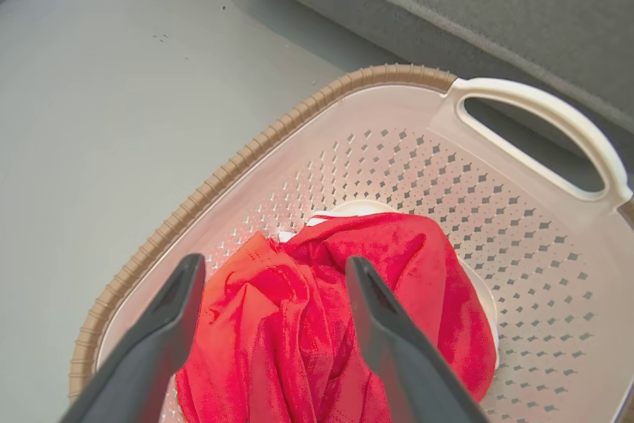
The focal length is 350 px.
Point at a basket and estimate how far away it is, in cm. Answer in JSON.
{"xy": [381, 141], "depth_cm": 26.9}
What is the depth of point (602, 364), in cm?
18.8
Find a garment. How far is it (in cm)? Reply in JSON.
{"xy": [275, 377], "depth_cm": 22.2}
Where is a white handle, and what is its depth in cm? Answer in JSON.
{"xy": [522, 96], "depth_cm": 19.1}
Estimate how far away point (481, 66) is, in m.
0.29
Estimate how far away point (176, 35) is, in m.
0.45
